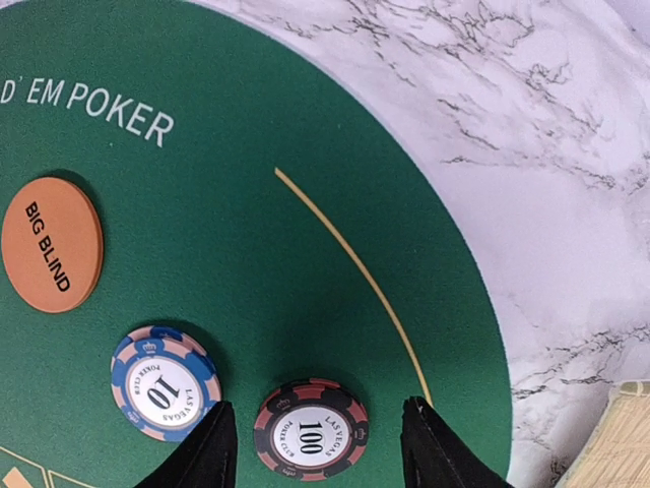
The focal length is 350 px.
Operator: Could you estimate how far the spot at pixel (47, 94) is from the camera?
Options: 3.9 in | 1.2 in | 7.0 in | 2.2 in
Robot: 3.9 in
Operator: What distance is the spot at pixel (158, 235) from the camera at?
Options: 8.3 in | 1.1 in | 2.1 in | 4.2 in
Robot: 4.2 in
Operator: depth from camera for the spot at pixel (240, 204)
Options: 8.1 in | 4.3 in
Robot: 4.3 in
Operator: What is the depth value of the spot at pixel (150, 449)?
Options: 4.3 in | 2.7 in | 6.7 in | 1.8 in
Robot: 4.3 in
